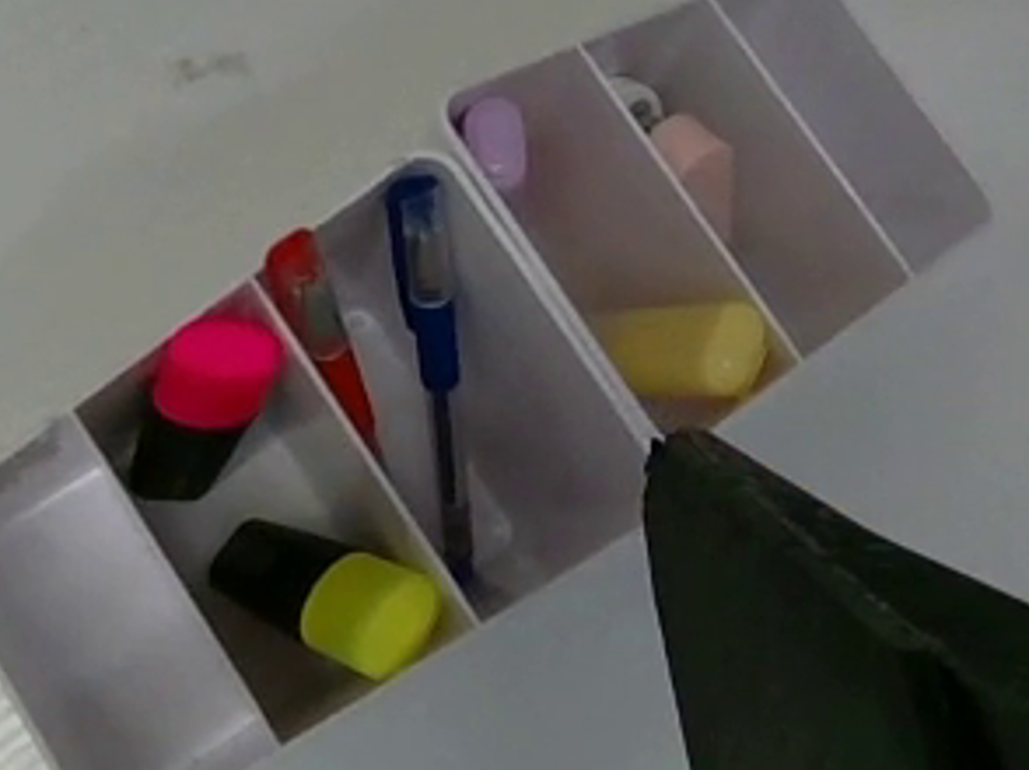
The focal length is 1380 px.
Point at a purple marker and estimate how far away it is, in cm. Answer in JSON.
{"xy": [491, 141], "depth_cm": 31.8}
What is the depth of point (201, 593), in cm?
40.1
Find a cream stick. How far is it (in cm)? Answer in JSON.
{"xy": [680, 351], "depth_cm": 32.3}
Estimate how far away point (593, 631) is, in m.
0.411
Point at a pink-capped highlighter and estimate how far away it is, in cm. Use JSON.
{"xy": [208, 386], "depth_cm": 31.7}
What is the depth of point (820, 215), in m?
0.365
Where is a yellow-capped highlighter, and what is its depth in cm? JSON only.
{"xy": [348, 603], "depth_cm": 31.8}
